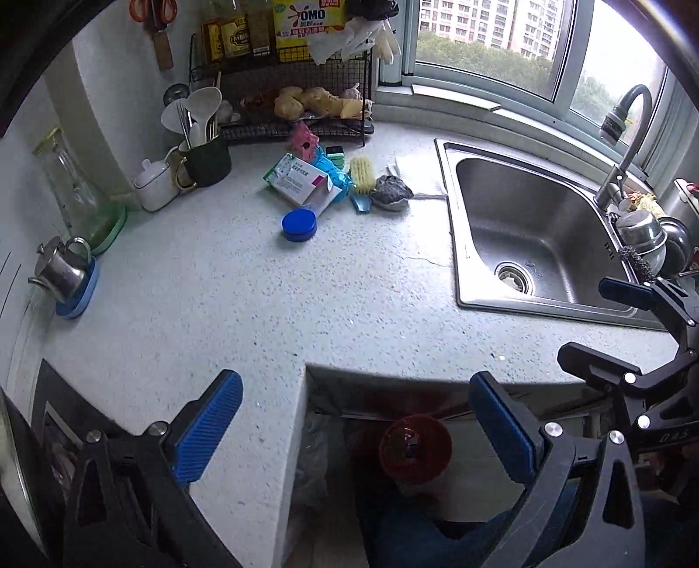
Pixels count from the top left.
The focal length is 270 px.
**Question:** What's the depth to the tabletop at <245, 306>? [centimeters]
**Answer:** ~29.4 cm.

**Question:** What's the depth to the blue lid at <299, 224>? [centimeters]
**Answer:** ~33.0 cm.

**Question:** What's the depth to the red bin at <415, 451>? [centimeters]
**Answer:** ~76.0 cm.

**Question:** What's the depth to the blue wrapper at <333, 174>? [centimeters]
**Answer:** ~36.1 cm.

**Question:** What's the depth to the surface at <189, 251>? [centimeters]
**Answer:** ~33.9 cm.

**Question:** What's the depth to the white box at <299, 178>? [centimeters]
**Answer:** ~35.4 cm.

